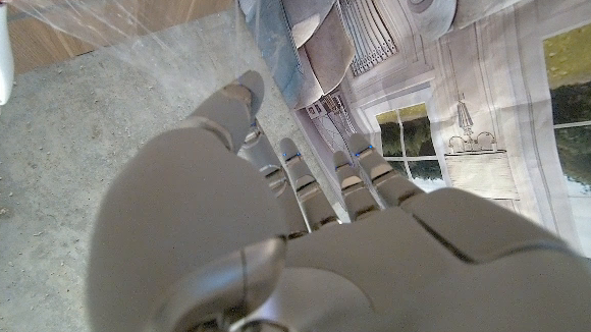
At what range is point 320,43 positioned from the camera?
686 mm

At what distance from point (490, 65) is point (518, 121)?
10.2cm

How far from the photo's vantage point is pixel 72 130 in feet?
2.022

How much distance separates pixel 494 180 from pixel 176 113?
88.2 centimetres

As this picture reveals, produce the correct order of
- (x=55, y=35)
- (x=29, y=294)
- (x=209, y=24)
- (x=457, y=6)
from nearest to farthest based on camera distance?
(x=457, y=6), (x=55, y=35), (x=29, y=294), (x=209, y=24)

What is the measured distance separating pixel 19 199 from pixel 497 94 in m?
1.091

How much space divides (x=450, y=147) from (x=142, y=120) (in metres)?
0.859

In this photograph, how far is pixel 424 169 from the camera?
59.2 centimetres

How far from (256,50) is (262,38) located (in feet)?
0.235

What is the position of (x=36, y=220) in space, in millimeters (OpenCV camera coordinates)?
(-677, 131, 573)

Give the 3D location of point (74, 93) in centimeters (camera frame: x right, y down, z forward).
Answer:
(-61.7, -18.7, 62.1)

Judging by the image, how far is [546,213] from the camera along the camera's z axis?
1.462 feet

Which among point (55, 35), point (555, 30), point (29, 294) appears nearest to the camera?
point (555, 30)

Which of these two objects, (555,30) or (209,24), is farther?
(209,24)

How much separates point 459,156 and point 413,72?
0.657ft

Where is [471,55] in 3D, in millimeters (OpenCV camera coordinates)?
(325, -188, 432)

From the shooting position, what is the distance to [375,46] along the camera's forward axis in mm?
573

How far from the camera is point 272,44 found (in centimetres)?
82.4

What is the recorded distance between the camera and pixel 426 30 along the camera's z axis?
48.2 centimetres

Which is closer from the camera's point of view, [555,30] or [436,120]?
[555,30]

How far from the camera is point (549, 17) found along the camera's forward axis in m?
0.348

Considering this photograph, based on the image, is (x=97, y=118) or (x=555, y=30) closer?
(x=555, y=30)

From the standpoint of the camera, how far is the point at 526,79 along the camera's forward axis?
1.263ft
